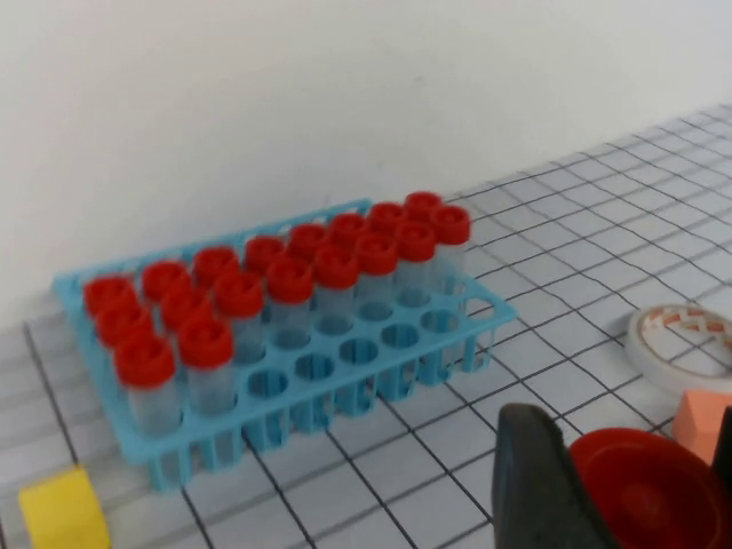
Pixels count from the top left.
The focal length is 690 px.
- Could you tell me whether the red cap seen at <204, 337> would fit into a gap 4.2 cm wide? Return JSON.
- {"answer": true}
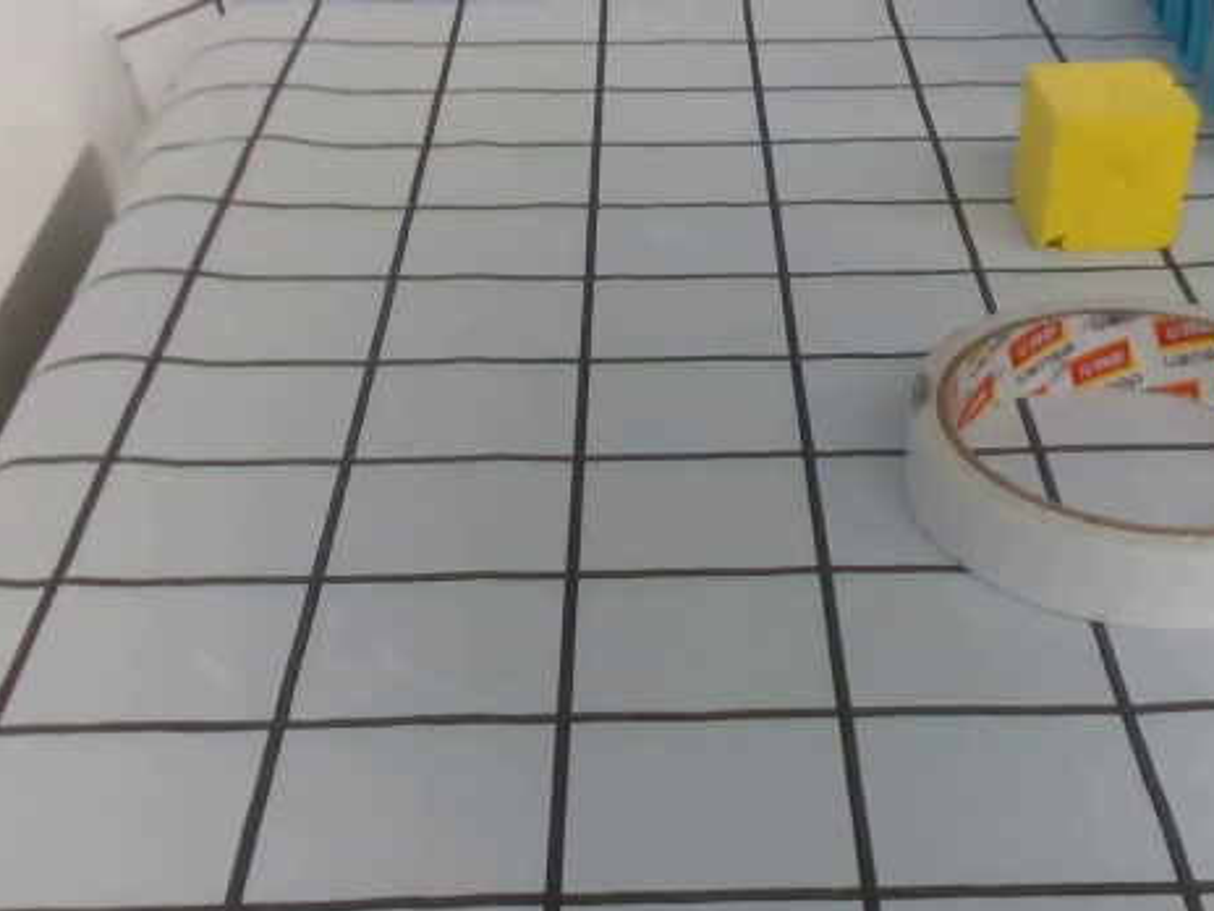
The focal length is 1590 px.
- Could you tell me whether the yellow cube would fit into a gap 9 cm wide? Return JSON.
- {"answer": true}
